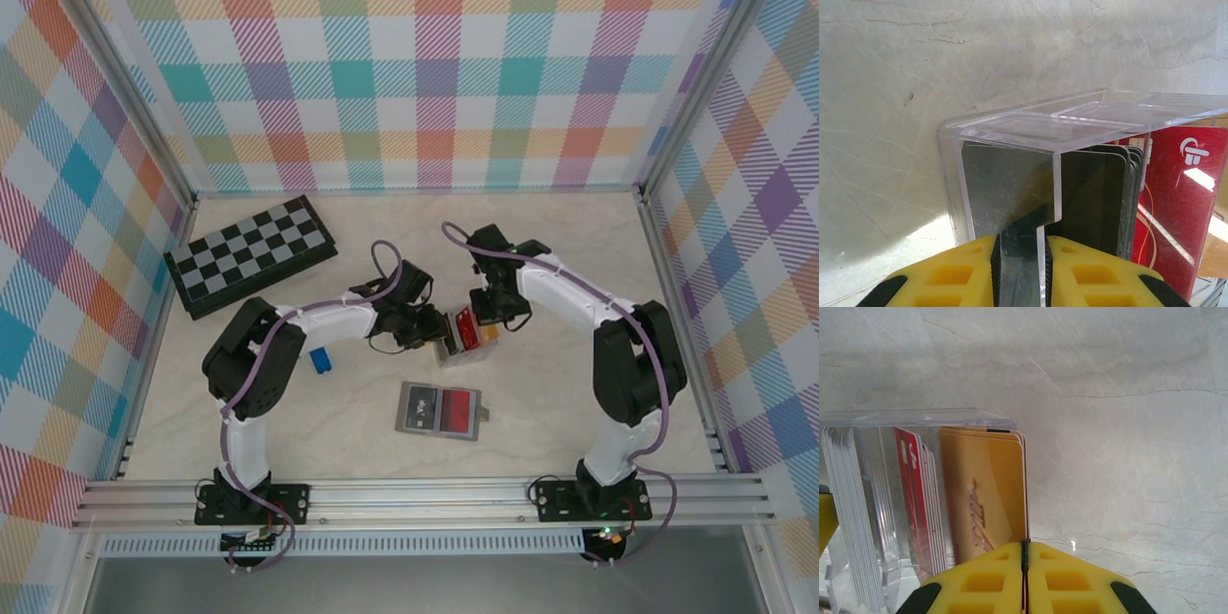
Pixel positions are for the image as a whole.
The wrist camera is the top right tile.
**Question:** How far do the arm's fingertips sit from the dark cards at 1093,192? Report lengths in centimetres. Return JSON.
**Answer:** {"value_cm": 3.6}

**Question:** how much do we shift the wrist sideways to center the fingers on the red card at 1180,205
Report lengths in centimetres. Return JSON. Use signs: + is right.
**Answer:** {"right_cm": 6.3}

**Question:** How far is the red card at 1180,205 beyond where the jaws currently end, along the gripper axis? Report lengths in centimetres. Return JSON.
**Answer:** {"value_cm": 1.2}

